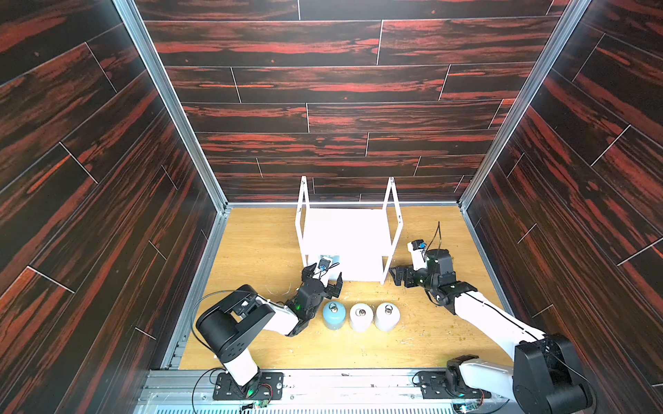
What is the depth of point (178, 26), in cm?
71.3
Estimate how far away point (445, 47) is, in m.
0.745
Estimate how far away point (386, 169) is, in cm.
109.8
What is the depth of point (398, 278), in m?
0.801
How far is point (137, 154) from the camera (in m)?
0.731
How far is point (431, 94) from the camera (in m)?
0.846
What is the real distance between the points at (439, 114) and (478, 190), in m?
0.448
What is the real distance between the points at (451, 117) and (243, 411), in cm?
117.7
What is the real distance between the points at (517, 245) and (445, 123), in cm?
51.5
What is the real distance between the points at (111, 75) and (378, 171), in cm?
90.0
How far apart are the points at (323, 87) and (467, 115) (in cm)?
52.3
